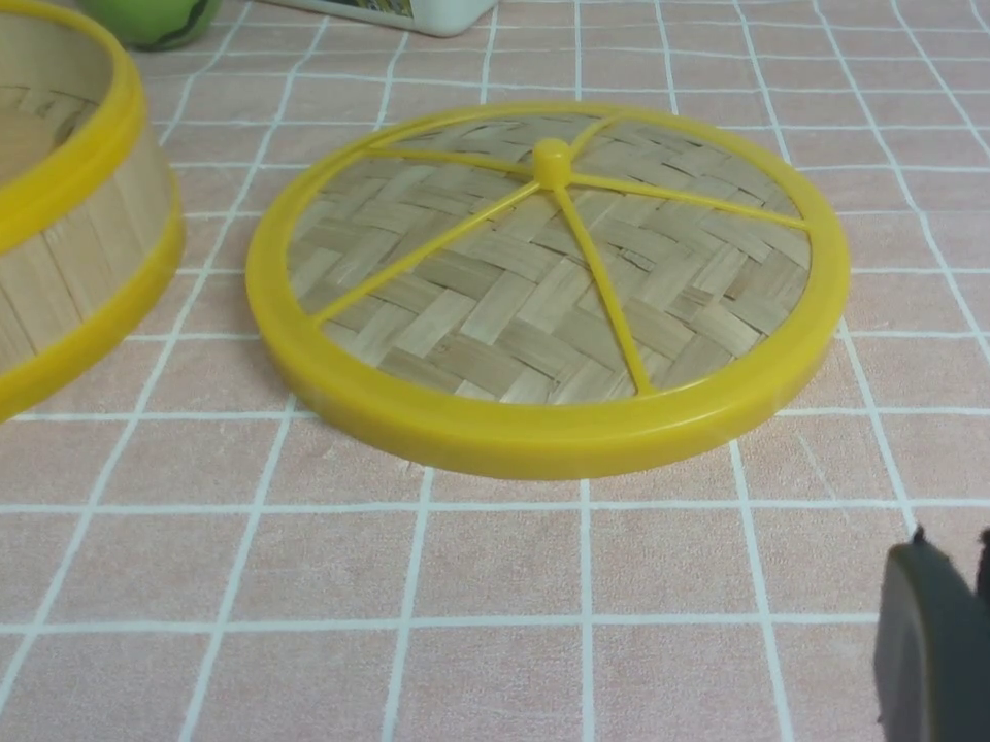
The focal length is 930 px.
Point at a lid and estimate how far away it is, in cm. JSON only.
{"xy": [550, 312], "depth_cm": 31.0}
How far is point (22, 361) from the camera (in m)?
0.30
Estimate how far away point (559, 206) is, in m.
0.34
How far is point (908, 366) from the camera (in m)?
0.33
